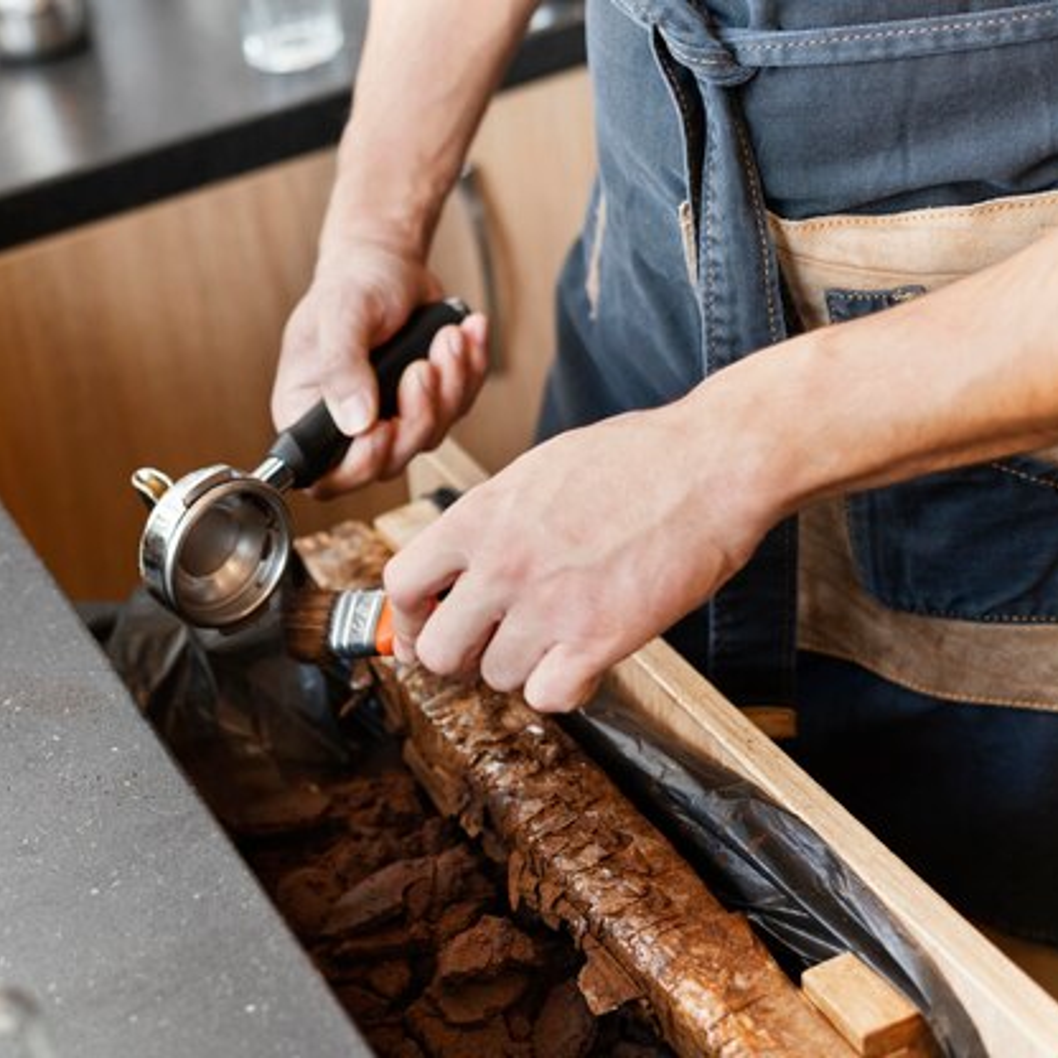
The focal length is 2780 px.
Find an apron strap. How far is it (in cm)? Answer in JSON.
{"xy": [733, 331], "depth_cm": 139.1}
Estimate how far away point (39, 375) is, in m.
1.92
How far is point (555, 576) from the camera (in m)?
1.25
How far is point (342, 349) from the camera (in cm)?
144.9
